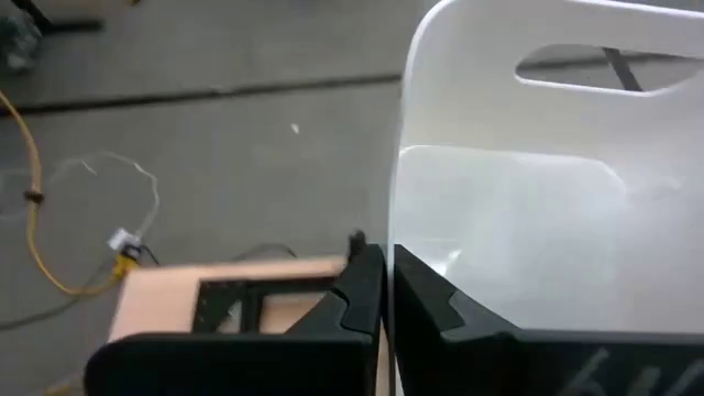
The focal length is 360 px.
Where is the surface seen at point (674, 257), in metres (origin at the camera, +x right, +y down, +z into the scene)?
(0.161, 0.028, 0.177)

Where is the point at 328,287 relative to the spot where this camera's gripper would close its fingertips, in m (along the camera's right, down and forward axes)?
(-0.043, 0.088, 0.336)

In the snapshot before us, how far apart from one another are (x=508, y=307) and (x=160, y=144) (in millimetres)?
1823

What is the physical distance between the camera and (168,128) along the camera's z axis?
1.72 m

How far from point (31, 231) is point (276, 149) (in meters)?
1.07

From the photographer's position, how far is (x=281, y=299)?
0.45m

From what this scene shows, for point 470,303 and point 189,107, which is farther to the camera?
point 189,107

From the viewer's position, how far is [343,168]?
5.015 feet

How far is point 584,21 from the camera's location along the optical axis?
0.14m

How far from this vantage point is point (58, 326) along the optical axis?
124.5cm

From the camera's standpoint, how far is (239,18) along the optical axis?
84.78 inches

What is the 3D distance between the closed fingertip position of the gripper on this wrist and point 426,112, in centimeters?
9.3

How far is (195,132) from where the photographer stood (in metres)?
1.70

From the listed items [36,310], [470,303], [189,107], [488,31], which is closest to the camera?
[470,303]

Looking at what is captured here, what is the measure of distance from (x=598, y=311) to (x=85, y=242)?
1.75m

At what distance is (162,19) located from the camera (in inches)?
86.97

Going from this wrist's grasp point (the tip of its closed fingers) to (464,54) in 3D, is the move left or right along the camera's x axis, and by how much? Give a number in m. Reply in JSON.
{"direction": "right", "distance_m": 0.037}

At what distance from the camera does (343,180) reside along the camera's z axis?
58.98 inches

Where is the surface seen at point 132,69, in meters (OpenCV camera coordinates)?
(-1.242, -0.738, 1.975)

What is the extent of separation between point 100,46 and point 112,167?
995 mm

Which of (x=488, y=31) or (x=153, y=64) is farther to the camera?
(x=153, y=64)

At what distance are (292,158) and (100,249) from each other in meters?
0.85

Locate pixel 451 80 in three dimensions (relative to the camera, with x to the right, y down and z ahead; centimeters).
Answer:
(4.4, -5.5, 16.0)

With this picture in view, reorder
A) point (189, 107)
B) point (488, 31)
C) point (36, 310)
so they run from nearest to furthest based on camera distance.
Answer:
point (488, 31), point (36, 310), point (189, 107)

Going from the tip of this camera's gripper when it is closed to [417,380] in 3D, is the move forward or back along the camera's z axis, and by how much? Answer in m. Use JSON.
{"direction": "back", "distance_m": 0.039}

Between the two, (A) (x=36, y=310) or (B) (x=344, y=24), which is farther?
(B) (x=344, y=24)

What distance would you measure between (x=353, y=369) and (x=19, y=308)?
70.82 inches
